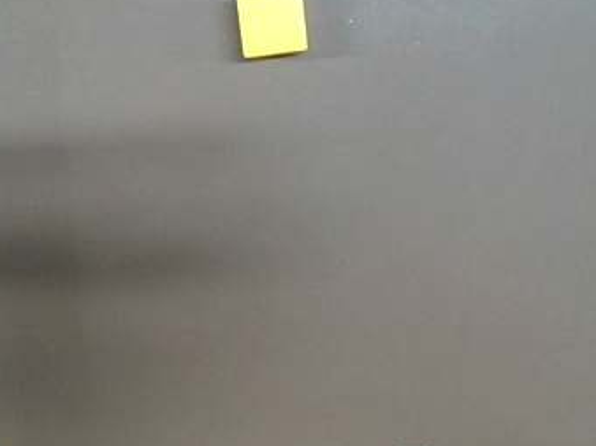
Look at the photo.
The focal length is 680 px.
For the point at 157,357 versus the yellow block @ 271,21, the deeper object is the point at 157,357.
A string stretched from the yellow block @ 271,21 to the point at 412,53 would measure 5 in.
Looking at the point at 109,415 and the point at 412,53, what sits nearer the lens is the point at 412,53.
